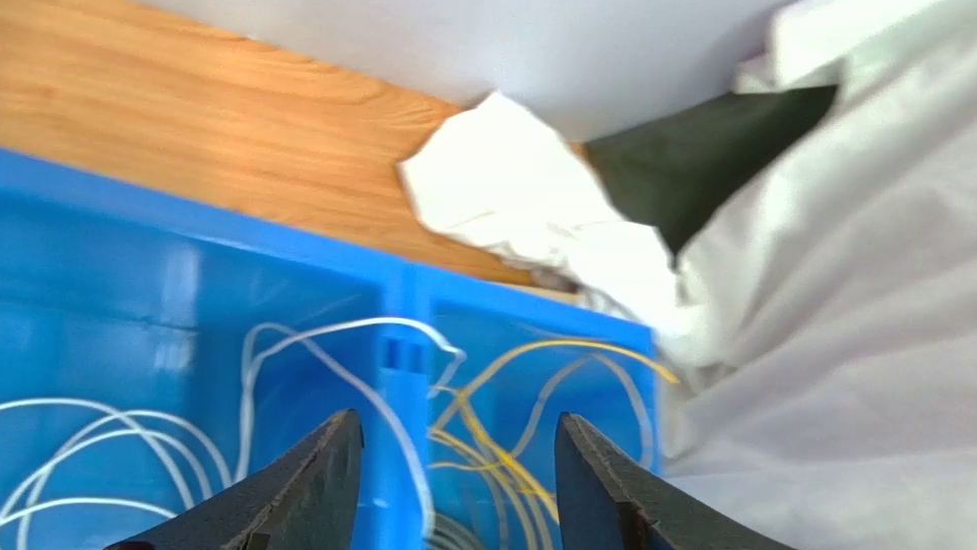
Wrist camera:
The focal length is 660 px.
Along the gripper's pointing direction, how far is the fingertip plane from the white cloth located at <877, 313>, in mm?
approximately 128 millimetres
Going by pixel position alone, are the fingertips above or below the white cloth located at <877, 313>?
below
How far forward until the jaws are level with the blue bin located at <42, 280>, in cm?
approximately 8.5 centimetres
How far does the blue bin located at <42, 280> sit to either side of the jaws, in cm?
14.8 centimetres to the left
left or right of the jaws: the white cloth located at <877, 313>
right
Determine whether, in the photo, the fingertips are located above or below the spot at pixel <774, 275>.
below
